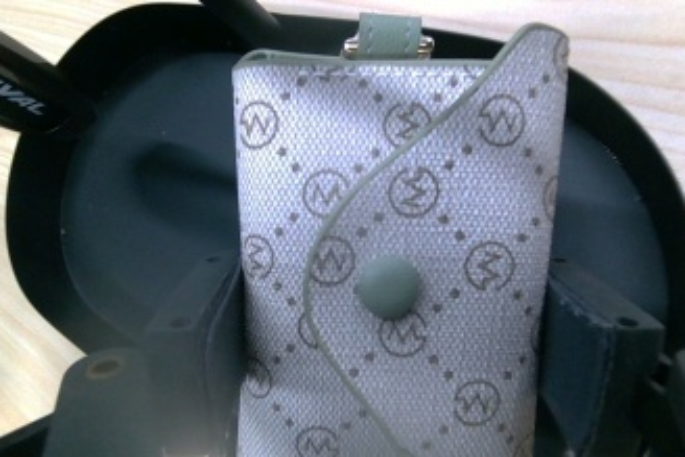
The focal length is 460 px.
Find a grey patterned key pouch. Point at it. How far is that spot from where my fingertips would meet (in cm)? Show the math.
Where the fingertips would meet: pixel (375, 276), depth ≈ 11.2 cm
Grey patterned key pouch: pixel (399, 259), depth ≈ 7.6 cm
Ahead = object depth - fingertip depth = 7.6 - 11.2 = -3.6 cm
Right of the fingertips ≈ 0.1 cm
Down from the fingertips ≈ -0.5 cm
Distance = √(ahead² + right² + down²) = √((-3.6)² + 0.1² + (-0.5)²) = 3.6 cm
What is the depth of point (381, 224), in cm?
7.6
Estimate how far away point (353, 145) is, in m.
0.075
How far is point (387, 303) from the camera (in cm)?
7.6
